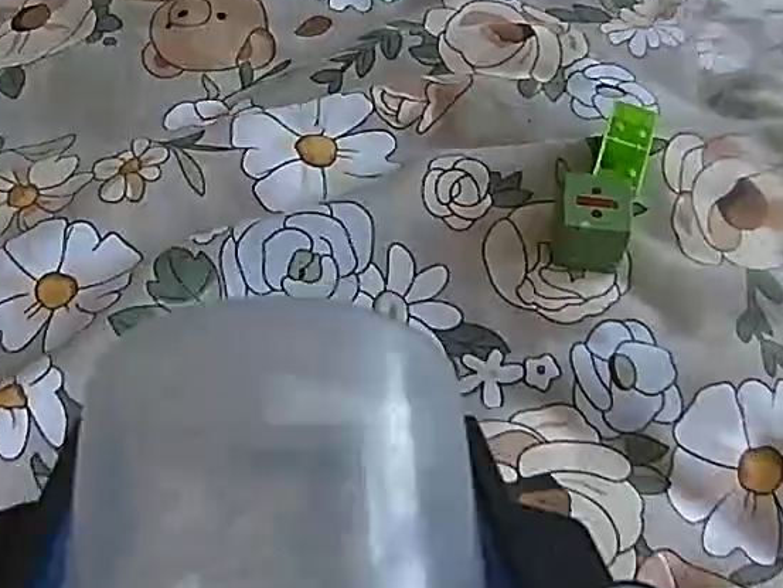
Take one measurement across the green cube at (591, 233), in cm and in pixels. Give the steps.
Physical size ≈ 4.3 cm
Edges: (587, 271), (599, 170)
Size in pixels = sqrt((599 - 587)^2 + (271 - 170)^2) = 102 px
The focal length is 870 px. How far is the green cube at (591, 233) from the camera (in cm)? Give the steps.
Distance from the camera = focal length * physical size / size in pixels = 870 * 4.3 / 102 = 36.7 cm
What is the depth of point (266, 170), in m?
0.407
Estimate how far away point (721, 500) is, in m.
0.286
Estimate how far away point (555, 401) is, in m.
0.321
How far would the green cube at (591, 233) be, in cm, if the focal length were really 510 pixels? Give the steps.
Distance from the camera = focal length * physical size / size in pixels = 510 * 4.3 / 102 = 21.5 cm
